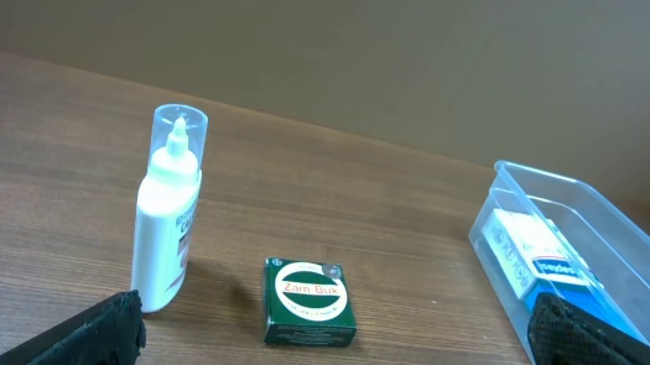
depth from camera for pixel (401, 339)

Pixel (401, 339) sits about 32.1 cm away.

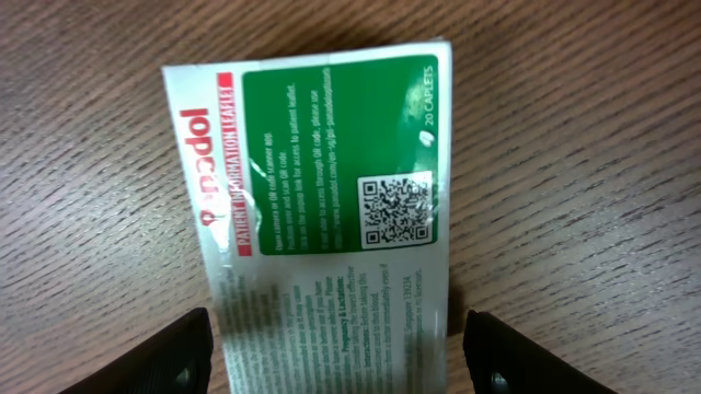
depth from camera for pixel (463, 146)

Pixel (463, 146) sits about 9.5 cm away.

